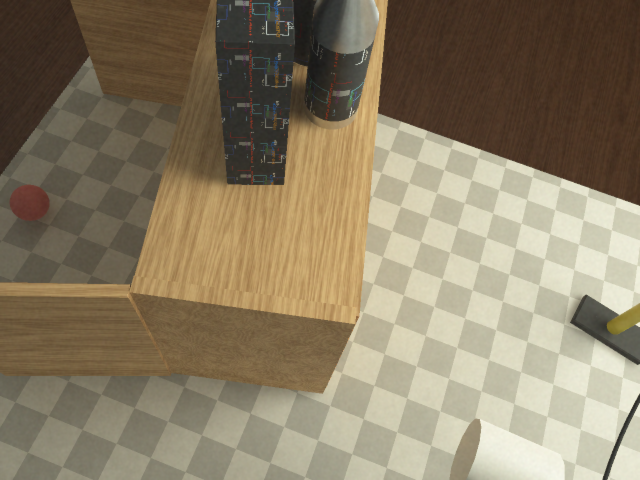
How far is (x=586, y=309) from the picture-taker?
96.5cm

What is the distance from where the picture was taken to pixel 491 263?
1002 mm

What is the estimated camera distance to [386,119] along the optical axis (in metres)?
1.11

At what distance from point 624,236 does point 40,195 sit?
0.98m

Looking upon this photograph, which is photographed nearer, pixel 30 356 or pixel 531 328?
pixel 30 356

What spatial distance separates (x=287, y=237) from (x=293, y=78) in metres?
0.21

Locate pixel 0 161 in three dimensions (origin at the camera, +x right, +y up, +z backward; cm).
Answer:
(-109.0, 26.8, -204.4)

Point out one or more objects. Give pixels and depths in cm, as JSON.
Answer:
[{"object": "box", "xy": [255, 87], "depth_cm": 50.8}]

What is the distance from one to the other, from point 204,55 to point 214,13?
0.231 feet

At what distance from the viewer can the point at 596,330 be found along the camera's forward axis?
95.0 cm

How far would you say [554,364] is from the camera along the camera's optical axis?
0.93m

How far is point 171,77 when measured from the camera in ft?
3.33

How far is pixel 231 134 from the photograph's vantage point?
565mm

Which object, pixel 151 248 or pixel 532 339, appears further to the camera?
pixel 532 339

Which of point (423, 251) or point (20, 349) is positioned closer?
point (20, 349)

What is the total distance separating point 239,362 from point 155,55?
52.3cm

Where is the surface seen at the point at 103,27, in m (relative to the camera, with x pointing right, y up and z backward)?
(-0.336, 0.330, -0.930)

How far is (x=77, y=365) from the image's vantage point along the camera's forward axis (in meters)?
0.81
